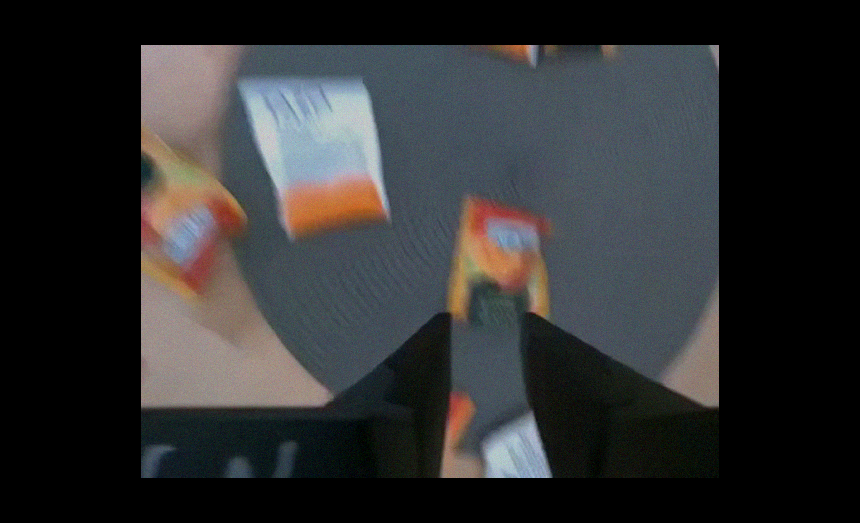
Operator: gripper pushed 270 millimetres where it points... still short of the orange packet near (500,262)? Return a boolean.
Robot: False
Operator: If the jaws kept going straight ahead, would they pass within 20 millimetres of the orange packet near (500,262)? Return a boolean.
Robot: False
